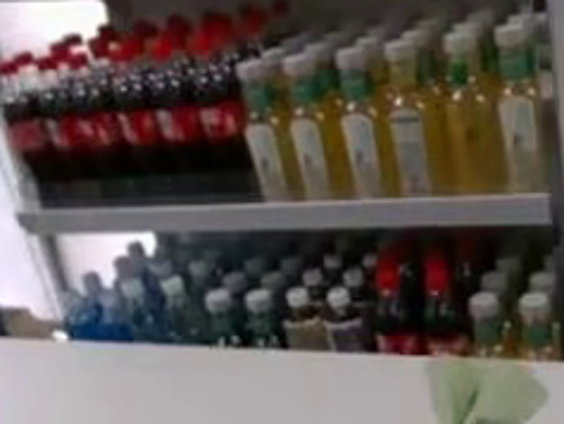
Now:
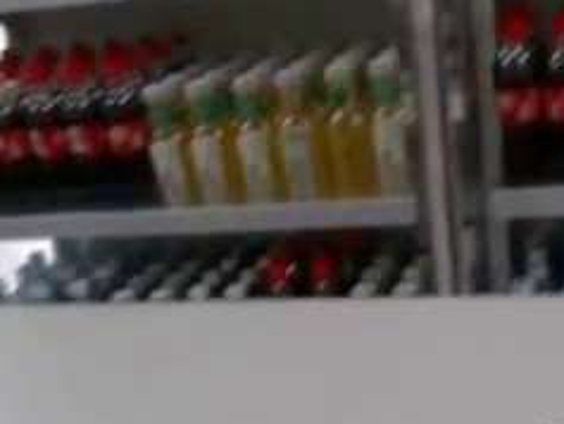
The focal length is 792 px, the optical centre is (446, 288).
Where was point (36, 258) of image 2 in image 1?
[135, 249]
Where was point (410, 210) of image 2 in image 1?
[543, 208]
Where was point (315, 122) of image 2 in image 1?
[430, 103]
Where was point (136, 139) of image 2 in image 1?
[230, 123]
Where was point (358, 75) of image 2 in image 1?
[482, 44]
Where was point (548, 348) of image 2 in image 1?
out of view
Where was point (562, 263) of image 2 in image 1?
out of view
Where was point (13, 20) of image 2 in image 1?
out of view
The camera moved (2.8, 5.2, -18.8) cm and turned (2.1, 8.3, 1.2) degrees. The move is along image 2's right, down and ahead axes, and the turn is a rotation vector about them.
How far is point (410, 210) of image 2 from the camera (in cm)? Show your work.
Same point in image 1: (543, 208)
Lens distortion: small
With the camera's turn undone = (543, 208) rotated by (-2.1, -8.3, -1.2) degrees = (426, 237)
Disparity in y = 237 - 210 = 27 px
Pixels from centre = 237 - 288 = -51 px
Depth = (focal length * move down - pixels from centre * move ahead) / disparity = (792 * 5.2 - (-51) * (-18.8)) / 27 = (4118.4 - 958.8) / 27 = 3159.6 / 27 = 117.0 cm
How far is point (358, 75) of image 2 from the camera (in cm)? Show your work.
Same point in image 1: (482, 44)
Lens distortion: small
With the camera's turn undone = (482, 44) rotated by (-2.1, -8.3, -1.2) degrees = (362, 75)
Disparity in x = 362 - 358 = 4 px, too small to triangulate
Depth by eye: about 116.3 cm
